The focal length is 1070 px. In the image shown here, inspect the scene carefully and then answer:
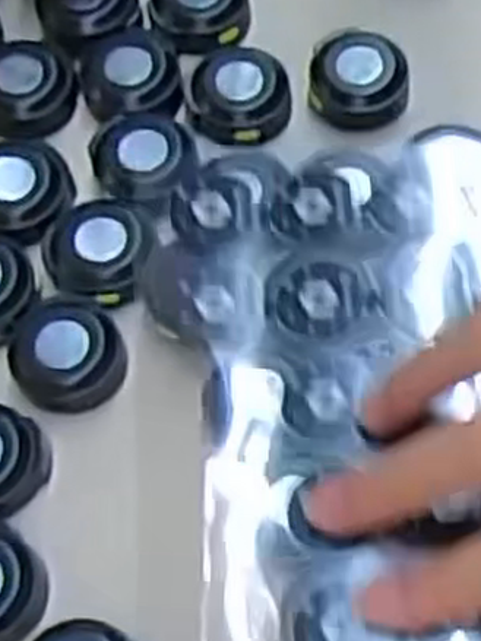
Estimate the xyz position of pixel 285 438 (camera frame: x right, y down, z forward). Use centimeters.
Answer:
(1.1, 3.0, 26.6)

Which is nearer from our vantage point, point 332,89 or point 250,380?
point 250,380

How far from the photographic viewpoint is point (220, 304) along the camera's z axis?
0.930 ft

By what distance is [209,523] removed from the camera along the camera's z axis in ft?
0.84

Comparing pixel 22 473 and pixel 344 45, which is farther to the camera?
pixel 344 45

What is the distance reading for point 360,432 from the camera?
266 mm

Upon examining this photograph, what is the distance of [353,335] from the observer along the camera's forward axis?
0.912 ft

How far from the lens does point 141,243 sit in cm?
30.0

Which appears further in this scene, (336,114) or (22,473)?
(336,114)

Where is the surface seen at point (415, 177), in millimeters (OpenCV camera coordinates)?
(49, -40, 298)

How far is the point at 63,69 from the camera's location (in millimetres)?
331

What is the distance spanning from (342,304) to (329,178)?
0.04m

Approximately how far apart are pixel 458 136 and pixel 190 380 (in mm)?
102

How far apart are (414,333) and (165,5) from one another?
134 mm

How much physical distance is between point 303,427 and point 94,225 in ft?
0.27

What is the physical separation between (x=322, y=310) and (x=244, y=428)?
0.04 m

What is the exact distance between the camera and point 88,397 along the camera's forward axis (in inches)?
11.20

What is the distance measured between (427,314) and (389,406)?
0.04m

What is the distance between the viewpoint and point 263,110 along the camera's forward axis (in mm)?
317

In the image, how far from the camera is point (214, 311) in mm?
282

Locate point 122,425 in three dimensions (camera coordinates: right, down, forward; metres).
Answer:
(-0.031, 0.028, 0.289)
